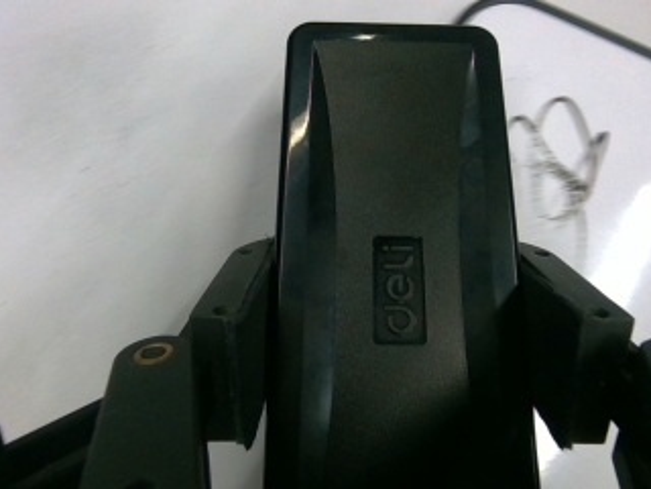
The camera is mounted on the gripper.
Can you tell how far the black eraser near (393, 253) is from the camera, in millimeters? about 79 millimeters
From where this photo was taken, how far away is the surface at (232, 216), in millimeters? about 128 millimeters
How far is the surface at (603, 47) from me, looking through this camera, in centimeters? about 12.9 centimeters
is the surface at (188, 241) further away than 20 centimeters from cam nope
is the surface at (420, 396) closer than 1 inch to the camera nope
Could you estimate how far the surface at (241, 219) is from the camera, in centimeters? about 12.8 centimeters
